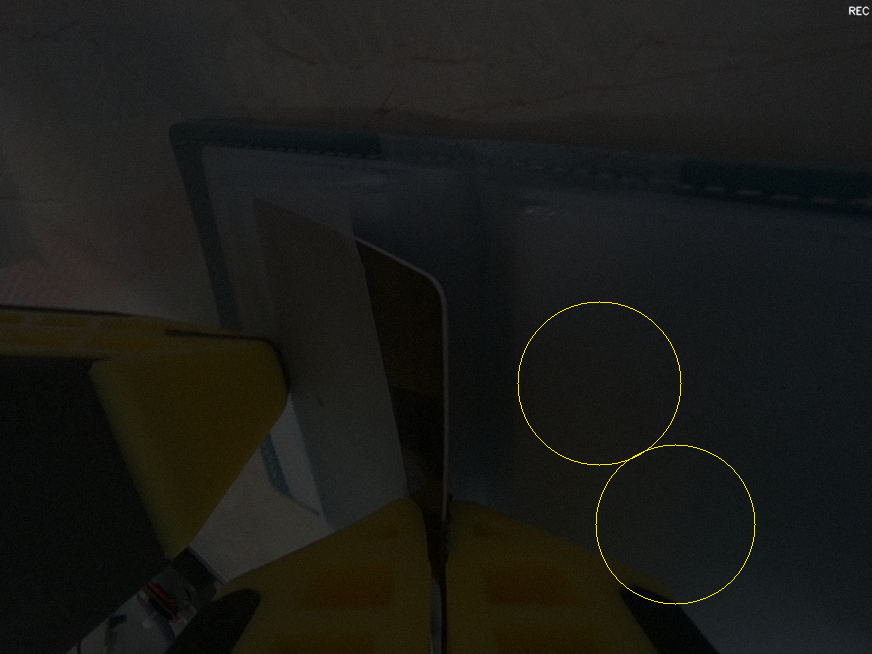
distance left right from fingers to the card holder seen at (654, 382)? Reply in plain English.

The side offset from the fingertips to the card holder seen at (654, 382) works out to 2.9cm right.

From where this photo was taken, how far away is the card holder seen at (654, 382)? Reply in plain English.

By my estimate, the card holder seen at (654, 382) is 7.1cm from the camera.

